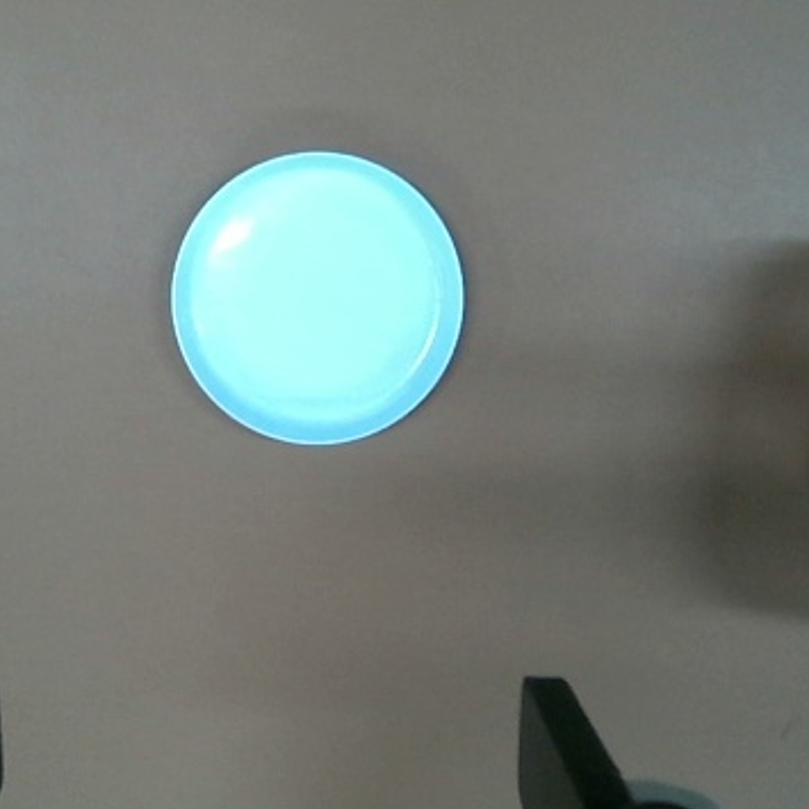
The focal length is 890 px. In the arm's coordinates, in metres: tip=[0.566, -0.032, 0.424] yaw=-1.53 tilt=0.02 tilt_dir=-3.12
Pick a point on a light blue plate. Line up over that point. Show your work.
Light blue plate: pixel (320, 281)
Going straight down, the gripper lands at: (300, 420)
Gap right in the picture ≈ 0.015 m
Gap up in the picture ≈ 0.091 m
Picture right, in the arm's axes = (cos(yaw), sin(yaw)) = (cos(-1.53), sin(-1.53)) = (0.041, -0.999)
Picture up, in the arm's axes = (-sin(yaw), cos(yaw)) = (0.999, 0.041)
Move = gap right · picture right + gap up · picture up = 0.015 · (0.041, -0.999) + 0.091 · (0.999, 0.041) = (0.092, -0.011) m
Target = tip + move = (0.566, -0.032) + (0.092, -0.011) = (0.658, -0.043) m
Distance to move = √(0.092² + (-0.011)²) = 0.093 m
Lined up to begin with (within 0.02 m)? 0.093 ≥ 0.02, so no
